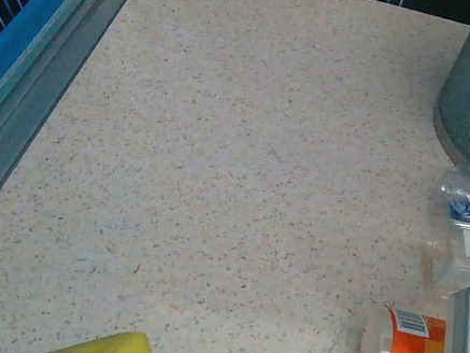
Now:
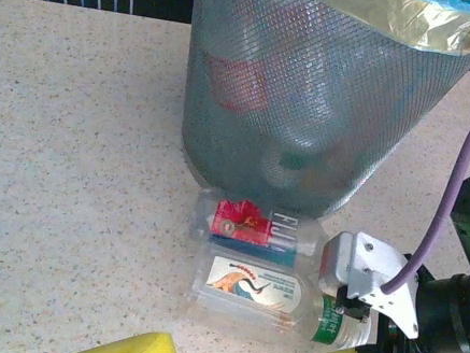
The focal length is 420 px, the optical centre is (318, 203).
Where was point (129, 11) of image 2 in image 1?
[399, 3]
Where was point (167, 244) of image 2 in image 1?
[414, 194]
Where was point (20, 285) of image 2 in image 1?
[304, 194]
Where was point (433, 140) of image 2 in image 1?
out of view
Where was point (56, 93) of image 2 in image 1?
[339, 58]
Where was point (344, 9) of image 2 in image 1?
out of view
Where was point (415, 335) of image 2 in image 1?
out of view
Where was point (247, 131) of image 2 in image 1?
out of view
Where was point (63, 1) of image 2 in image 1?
out of view
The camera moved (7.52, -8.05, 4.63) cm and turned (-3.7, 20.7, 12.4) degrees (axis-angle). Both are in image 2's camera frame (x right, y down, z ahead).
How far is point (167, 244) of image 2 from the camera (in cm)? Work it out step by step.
Same point in image 1: (414, 194)
Lens distortion: small
Corrected for the turn = (414, 194) rotated by (3.7, -20.7, -12.4) degrees = (254, 163)
Shift in x = 254 - 167 = 87 px
Pixels from centre = 254 - 318 = -64 px
Depth = (focal length * move right - pixels from centre * move ahead) / shift = (420 * 7.52 - (-64) * 4.63) / 87 = (3158.4 - (-296.32)) / 87 = 3454.72 / 87 = 39.7 cm
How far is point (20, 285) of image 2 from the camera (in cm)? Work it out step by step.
Same point in image 1: (304, 194)
Lens distortion: small
Corrected for the turn = (304, 194) rotated by (3.7, -20.7, -12.4) degrees = (139, 186)
Shift in x = 139 - 20 = 119 px
Pixels from centre = 139 - 318 = -179 px
Depth = (focal length * move right - pixels from centre * move ahead) / shift = (420 * 7.52 - (-179) * 4.63) / 119 = (3158.4 - (-828.77)) / 119 = 3987.17 / 119 = 33.5 cm
